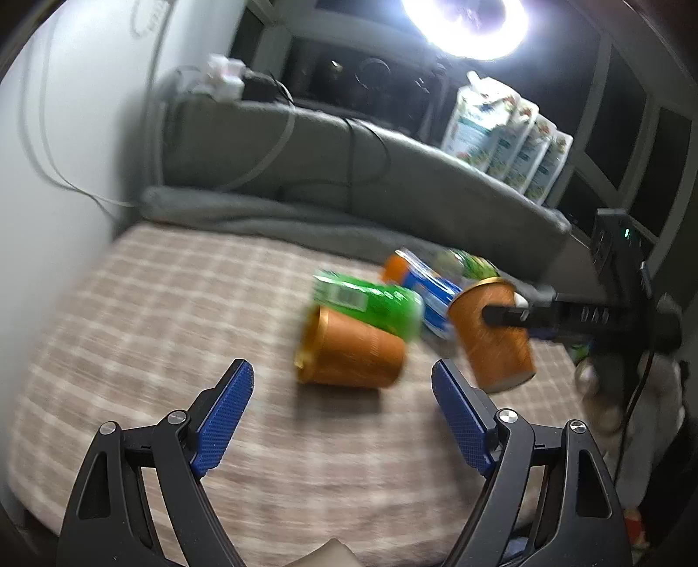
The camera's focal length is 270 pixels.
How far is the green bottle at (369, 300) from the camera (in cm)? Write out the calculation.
Real span ≈ 11.5 cm
Edge pixels: (314, 278), (421, 321)
Span in pixels = √((421 - 314)² + (321 - 278)²) = 115 px
Depth = focal length · real span / span in pixels = 270 · 11.5 / 115 = 27.0 cm
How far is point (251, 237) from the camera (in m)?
0.382
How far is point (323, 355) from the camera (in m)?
0.196
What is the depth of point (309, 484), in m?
0.159
